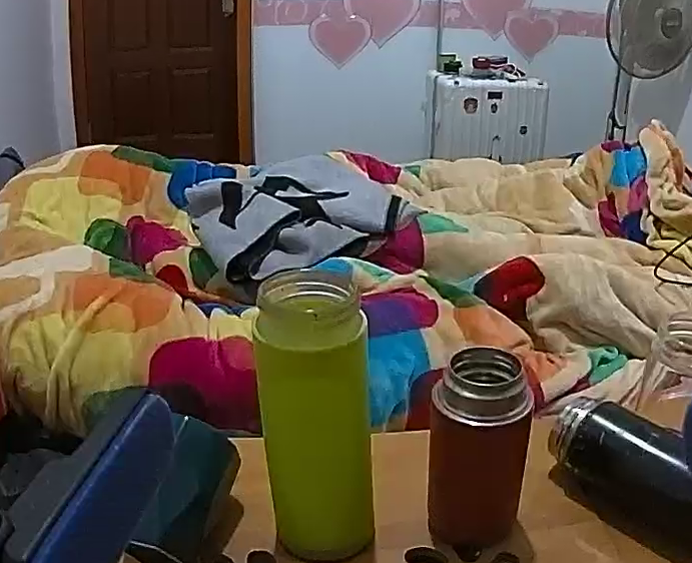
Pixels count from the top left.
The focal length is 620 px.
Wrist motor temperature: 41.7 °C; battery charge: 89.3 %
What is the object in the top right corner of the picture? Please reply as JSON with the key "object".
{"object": "electric fan"}
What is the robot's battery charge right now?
89.3 %
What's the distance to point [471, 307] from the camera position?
74.6 centimetres.
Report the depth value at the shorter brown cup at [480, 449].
33.5 centimetres.
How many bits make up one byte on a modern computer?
Eight bits
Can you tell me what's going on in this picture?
Several open bottles and flasks sit on a wooden surface in front of a bed piled with bright blankets, with a door, a suitcase and a fan in the background.
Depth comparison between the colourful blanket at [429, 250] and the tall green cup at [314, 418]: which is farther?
The colourful blanket.
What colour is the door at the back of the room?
Dark brown
